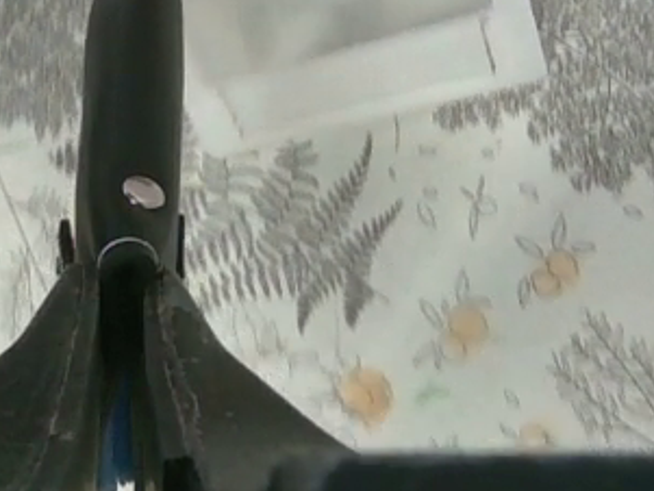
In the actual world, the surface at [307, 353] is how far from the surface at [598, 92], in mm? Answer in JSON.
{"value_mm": 137}
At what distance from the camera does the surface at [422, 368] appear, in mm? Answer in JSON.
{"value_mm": 349}
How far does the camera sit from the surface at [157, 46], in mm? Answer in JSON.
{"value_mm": 176}
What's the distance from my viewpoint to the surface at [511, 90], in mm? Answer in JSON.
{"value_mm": 354}
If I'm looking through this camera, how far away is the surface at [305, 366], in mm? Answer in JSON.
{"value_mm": 361}
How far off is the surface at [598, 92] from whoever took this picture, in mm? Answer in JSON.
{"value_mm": 345}
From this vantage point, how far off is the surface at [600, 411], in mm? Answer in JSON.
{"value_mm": 331}
